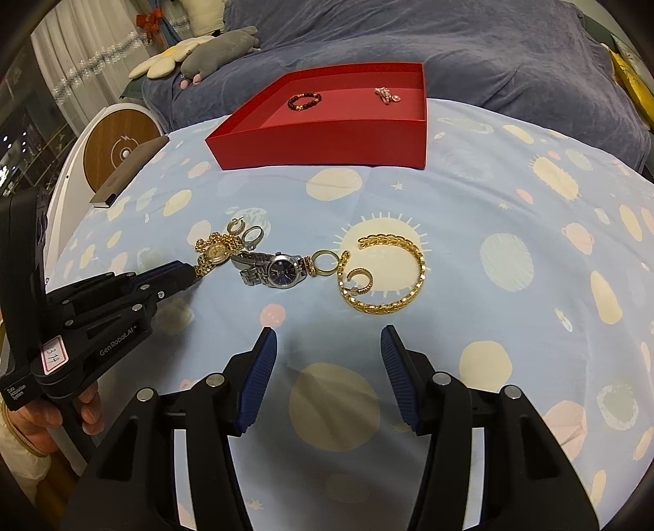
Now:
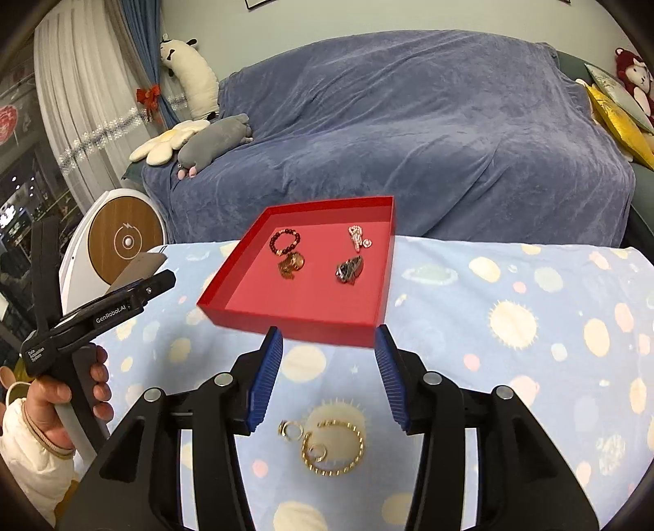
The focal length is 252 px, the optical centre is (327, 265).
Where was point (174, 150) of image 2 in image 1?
[177, 62]
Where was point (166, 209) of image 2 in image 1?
[167, 119]
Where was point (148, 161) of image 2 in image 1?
[149, 76]
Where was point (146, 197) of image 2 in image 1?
[146, 110]
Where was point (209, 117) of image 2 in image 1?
[213, 34]
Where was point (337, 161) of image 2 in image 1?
[353, 58]
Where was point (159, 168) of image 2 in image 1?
[160, 80]
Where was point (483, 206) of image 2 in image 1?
hidden
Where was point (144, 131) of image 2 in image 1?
[144, 53]
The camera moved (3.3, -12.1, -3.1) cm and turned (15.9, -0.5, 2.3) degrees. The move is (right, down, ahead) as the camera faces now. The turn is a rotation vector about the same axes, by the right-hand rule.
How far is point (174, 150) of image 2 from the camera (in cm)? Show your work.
Same point in image 1: (177, 62)
Lens distortion: too large to triangulate
Estimated depth: about 104.8 cm
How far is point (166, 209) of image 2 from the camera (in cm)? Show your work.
Same point in image 1: (167, 119)
Lens distortion: too large to triangulate
Estimated depth: about 108.9 cm
